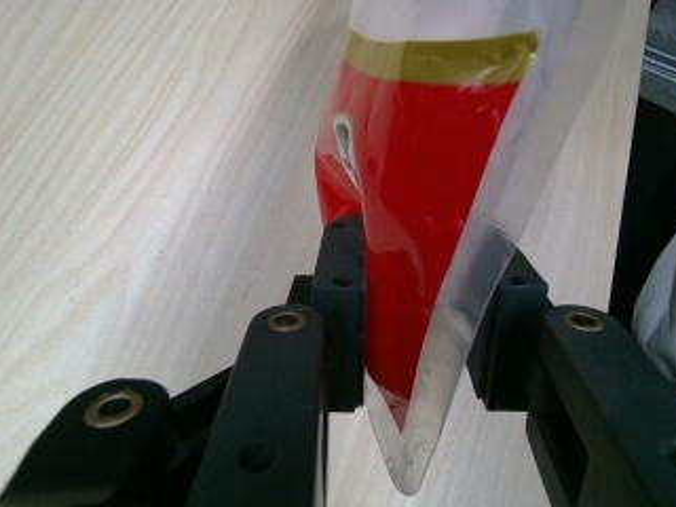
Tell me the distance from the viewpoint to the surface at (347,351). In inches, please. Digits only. 3.4
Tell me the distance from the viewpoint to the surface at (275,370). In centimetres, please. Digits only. 6.7
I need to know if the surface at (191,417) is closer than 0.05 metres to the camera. no
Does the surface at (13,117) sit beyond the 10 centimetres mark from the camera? yes
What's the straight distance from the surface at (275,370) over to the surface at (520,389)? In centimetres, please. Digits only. 5.0
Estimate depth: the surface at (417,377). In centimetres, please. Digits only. 8.7
